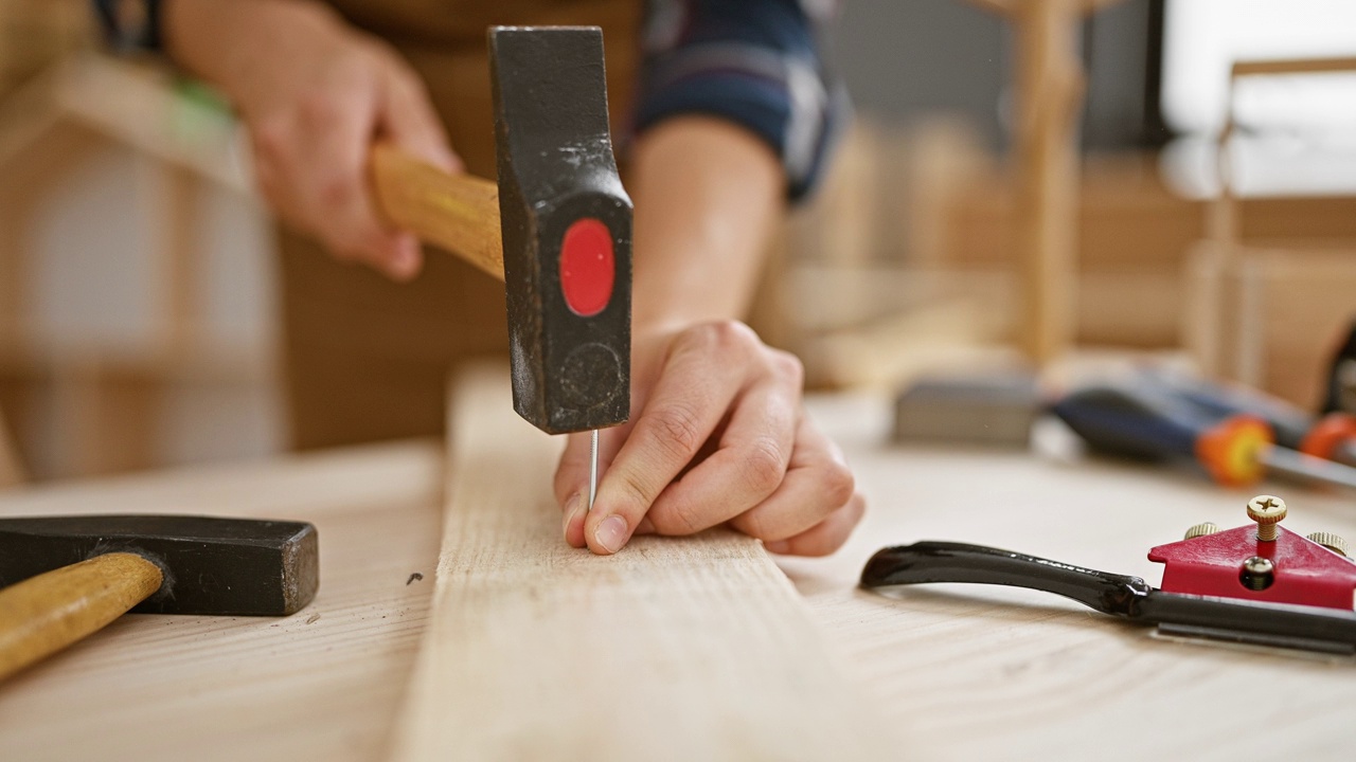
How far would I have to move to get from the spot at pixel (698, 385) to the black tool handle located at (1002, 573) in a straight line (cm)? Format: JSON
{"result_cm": 9.9}
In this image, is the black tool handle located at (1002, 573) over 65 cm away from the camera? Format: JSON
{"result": false}
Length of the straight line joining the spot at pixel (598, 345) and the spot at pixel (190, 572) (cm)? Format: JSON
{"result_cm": 12.8}
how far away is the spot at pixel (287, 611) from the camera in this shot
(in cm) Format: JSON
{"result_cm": 39.4}
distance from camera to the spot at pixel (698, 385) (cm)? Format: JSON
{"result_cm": 41.7}
